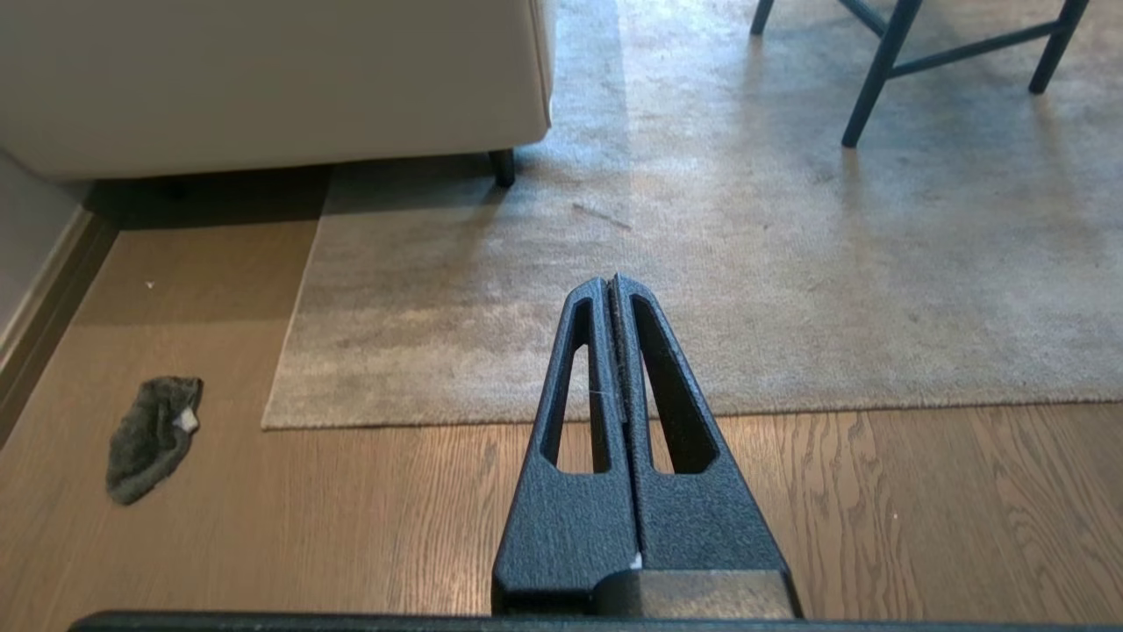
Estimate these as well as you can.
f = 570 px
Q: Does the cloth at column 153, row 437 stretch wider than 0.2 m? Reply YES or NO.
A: NO
